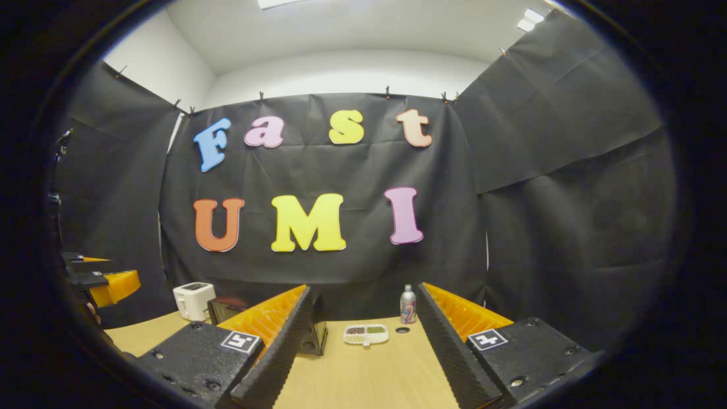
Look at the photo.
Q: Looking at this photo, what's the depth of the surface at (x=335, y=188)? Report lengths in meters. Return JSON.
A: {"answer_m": 1.006}
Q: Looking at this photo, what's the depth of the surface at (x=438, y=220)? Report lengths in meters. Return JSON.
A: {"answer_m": 0.986}
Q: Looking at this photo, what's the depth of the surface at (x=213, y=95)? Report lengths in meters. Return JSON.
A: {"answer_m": 1.456}
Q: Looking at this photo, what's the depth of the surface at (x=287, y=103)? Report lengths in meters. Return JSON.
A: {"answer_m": 1.112}
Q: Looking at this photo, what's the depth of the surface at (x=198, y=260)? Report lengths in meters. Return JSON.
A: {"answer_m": 0.822}
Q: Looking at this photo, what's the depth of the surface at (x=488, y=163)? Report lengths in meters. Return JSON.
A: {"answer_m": 0.928}
